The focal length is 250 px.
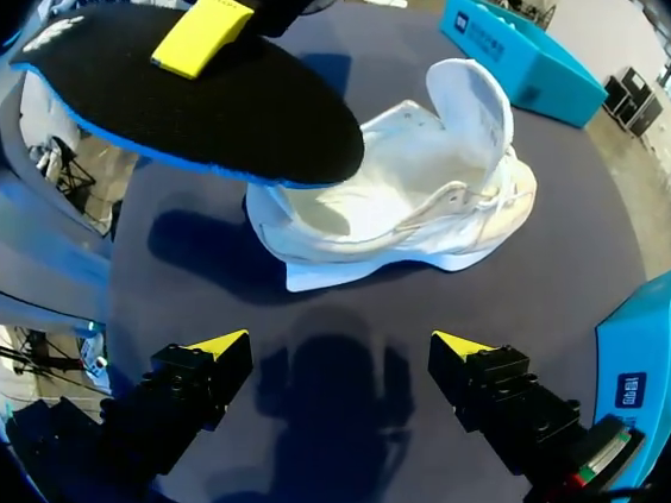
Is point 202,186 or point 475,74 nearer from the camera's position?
point 475,74

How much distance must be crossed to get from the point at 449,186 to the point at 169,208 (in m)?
0.292

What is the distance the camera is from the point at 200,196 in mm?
254

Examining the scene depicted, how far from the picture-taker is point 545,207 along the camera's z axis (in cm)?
25.2

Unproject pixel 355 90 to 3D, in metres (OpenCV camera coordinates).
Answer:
(0.028, -0.236, 0.313)

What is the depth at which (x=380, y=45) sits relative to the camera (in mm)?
375

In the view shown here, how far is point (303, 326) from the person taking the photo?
21.1 cm

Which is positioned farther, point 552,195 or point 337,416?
point 552,195

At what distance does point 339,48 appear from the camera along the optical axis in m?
0.366

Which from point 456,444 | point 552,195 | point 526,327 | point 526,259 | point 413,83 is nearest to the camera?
point 456,444

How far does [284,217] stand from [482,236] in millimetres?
160

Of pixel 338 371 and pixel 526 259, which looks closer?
pixel 338 371

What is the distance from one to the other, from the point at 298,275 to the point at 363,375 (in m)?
0.103

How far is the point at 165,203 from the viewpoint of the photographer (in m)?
0.253

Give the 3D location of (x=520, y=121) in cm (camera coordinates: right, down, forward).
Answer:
(32.8, -22.9, 31.0)

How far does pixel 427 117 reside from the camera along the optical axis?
14.4cm

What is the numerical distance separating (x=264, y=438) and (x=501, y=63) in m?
0.658

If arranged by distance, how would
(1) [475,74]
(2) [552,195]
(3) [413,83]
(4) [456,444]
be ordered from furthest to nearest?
(3) [413,83], (2) [552,195], (4) [456,444], (1) [475,74]

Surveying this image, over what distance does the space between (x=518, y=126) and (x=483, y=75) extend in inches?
13.71

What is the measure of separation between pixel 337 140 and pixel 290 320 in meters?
0.161

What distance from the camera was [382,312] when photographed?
21.5cm

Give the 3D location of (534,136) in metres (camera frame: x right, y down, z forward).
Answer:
(0.349, -0.200, 0.300)

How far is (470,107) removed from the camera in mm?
113
